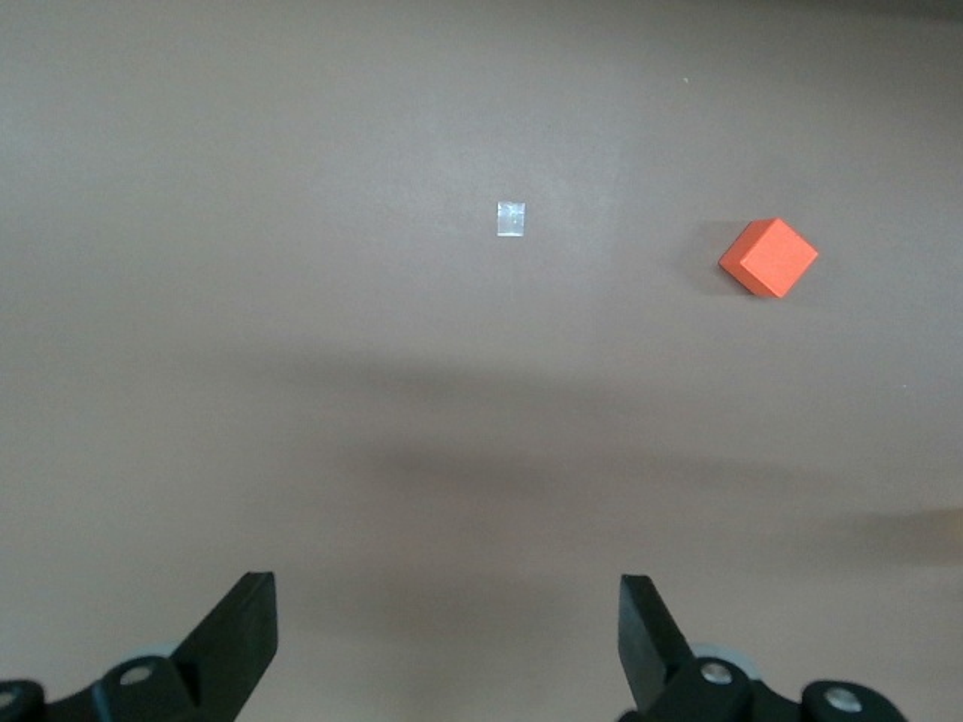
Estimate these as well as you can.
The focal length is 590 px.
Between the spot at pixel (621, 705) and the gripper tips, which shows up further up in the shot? In the shot, the gripper tips appear further up.
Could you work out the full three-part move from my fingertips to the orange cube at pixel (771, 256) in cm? 25.1 cm right, 12.7 cm up and 34.1 cm forward to reach the orange cube at pixel (771, 256).
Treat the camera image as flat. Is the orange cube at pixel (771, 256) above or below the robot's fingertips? The orange cube at pixel (771, 256) appears above the robot's fingertips in the camera image.
